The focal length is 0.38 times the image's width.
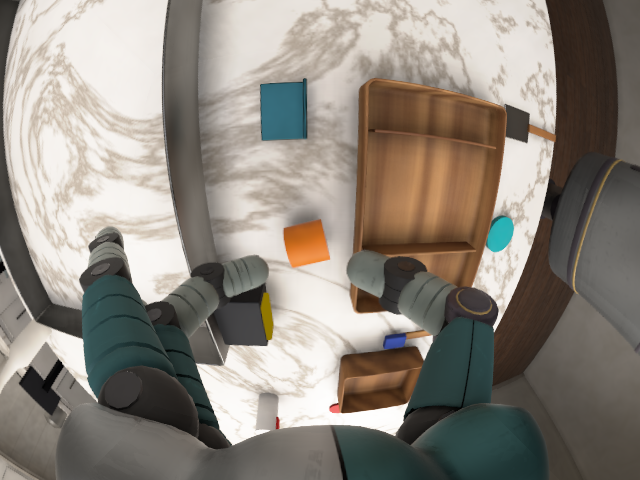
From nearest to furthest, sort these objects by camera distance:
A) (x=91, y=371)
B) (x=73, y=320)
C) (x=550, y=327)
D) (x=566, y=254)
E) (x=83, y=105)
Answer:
(x=91, y=371) < (x=83, y=105) < (x=73, y=320) < (x=566, y=254) < (x=550, y=327)

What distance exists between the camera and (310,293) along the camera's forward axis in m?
0.314

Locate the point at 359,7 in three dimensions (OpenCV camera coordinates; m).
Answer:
(0.041, -0.242, 0.171)

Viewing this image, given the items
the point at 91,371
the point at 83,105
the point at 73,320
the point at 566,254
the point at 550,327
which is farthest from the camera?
the point at 550,327

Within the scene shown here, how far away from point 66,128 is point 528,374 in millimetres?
4855

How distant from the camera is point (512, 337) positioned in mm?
2001

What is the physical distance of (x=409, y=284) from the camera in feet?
0.484

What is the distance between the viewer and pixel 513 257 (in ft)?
1.045

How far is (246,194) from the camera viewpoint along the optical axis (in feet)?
0.832

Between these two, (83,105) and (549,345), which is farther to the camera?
(549,345)

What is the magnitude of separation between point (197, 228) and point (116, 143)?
0.538ft

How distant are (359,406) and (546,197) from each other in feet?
2.334

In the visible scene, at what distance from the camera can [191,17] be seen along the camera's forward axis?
14.4 centimetres

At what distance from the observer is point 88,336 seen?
5.1 centimetres

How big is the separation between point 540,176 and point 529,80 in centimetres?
14.7

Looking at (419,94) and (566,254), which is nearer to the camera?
(419,94)

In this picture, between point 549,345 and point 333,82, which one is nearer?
point 333,82

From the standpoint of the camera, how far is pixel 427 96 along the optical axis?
21.3cm

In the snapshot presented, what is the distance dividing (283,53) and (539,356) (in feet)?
14.395

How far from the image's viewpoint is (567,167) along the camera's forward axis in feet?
3.929

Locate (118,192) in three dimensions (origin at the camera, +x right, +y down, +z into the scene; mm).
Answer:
(-258, -61, 236)

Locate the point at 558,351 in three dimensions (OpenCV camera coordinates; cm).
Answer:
(329.7, 154.2, 197.5)

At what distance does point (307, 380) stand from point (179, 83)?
1.568ft
